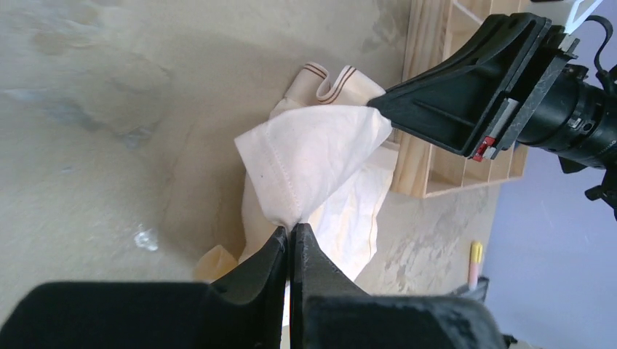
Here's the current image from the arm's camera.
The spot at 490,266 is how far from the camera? 78.0cm.
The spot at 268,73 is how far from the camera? 25.5cm.
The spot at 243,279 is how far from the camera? 8.2cm.
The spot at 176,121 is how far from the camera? 21.2cm.
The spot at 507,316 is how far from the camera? 75.0cm.
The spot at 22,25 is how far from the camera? 15.4cm.
